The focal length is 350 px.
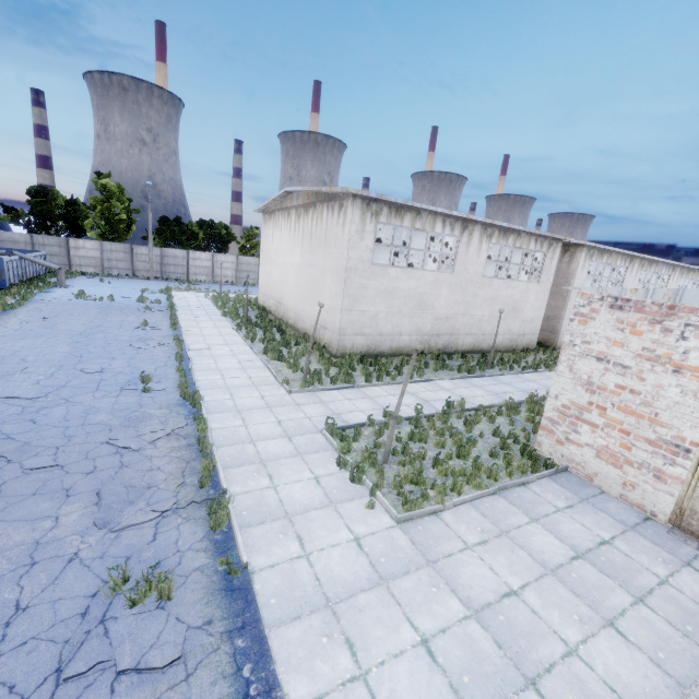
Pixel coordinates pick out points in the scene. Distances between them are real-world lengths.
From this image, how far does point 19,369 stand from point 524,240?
2593 cm

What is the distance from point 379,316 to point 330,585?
14.2 meters

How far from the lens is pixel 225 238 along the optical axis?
4747 cm

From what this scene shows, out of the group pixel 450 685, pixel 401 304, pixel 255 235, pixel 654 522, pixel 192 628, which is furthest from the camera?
pixel 255 235

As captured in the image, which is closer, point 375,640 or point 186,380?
point 375,640

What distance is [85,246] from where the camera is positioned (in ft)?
125

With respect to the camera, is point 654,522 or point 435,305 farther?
point 435,305

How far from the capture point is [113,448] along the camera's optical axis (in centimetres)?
855

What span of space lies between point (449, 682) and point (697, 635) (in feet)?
14.3

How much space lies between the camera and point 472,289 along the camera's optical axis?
21.2 m

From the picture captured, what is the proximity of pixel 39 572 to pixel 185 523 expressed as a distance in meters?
2.05

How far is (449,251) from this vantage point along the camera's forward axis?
1296 inches

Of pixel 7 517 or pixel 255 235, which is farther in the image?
pixel 255 235

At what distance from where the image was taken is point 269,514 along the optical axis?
7.01m

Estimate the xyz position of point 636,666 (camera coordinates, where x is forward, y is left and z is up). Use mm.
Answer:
(4988, -4092, -4528)

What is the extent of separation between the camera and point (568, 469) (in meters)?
10.0

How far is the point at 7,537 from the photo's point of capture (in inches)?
230

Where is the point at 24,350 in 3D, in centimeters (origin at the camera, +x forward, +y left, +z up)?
(1428, 1328, -2)

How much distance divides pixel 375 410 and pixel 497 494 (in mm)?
4995

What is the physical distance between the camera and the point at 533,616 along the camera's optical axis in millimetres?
5551

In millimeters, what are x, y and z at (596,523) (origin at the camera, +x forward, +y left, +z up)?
(7906, -5596, -3941)

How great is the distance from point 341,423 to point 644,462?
7905mm

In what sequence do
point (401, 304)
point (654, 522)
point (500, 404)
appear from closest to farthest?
point (654, 522) < point (500, 404) < point (401, 304)
